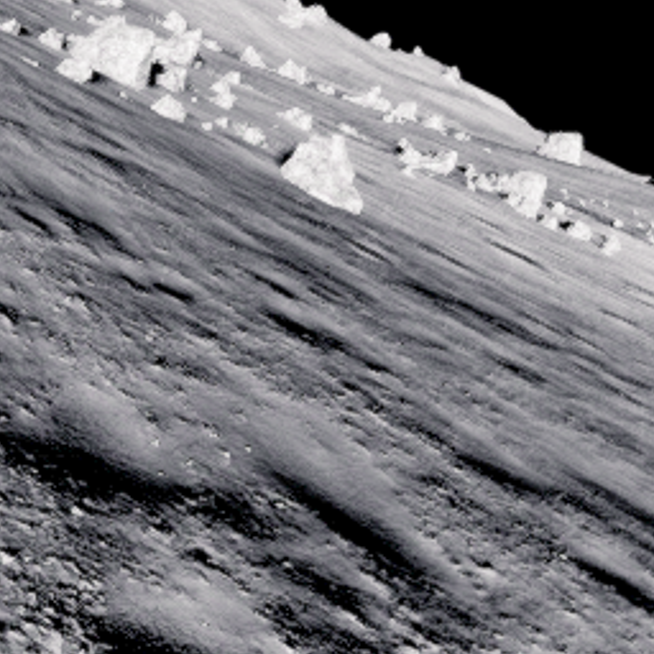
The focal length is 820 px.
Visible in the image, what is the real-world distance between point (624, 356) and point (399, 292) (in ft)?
19.6

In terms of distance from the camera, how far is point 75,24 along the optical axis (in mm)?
23954

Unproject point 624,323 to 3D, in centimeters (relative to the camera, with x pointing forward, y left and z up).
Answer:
(1956, -647, 28)

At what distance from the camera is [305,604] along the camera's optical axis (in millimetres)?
4106

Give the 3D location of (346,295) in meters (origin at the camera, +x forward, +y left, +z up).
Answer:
(10.09, -0.19, 0.44)

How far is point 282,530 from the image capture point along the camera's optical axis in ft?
15.0

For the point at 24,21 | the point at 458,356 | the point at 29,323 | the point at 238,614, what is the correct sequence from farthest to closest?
the point at 24,21 → the point at 458,356 → the point at 29,323 → the point at 238,614

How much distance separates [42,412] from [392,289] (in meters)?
7.87

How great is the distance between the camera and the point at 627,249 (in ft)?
105

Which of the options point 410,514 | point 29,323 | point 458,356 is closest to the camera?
point 29,323

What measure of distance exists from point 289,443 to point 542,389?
5952 mm

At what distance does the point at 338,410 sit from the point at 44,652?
3.78 meters

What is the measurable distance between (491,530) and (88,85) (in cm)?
1202

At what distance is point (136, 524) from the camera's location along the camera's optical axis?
12.7 ft

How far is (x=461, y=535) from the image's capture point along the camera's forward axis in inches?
226

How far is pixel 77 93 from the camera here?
1349cm

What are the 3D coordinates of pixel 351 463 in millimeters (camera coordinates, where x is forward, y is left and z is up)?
(5806, -123, -866)

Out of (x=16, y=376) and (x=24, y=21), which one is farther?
(x=24, y=21)

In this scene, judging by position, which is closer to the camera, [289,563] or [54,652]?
[54,652]

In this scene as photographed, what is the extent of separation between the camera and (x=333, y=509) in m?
5.09

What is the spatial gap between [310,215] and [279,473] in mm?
9084

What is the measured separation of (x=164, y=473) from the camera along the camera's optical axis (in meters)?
4.35

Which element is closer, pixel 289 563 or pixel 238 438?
pixel 289 563
